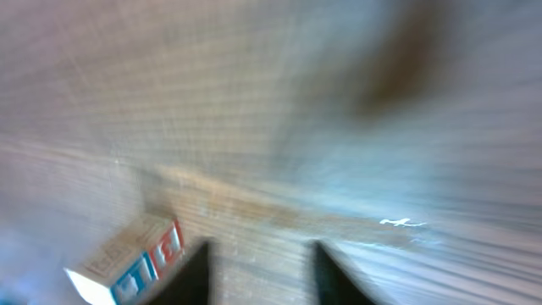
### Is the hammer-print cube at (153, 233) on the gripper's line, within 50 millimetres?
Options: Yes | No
No

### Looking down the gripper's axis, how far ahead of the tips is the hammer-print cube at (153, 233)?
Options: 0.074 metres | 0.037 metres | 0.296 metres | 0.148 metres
0.074 metres

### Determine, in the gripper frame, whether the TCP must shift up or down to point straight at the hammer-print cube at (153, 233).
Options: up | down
down

